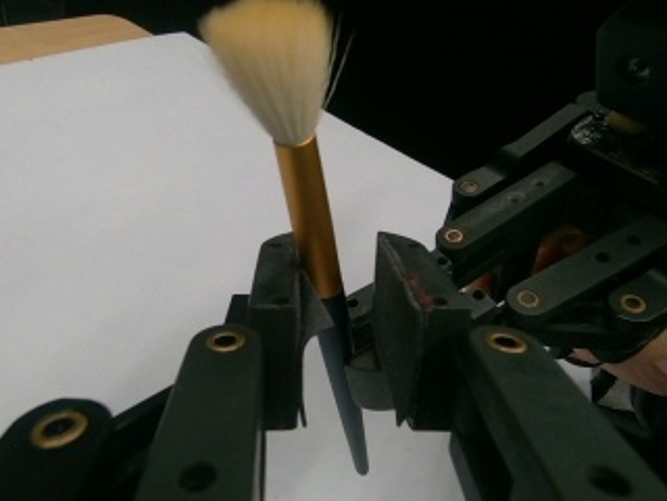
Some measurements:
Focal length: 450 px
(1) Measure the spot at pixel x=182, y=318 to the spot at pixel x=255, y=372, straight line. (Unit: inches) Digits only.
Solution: 7.5
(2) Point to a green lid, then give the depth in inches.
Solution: not visible
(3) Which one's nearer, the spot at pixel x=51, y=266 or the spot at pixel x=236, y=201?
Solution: spot at pixel x=51, y=266
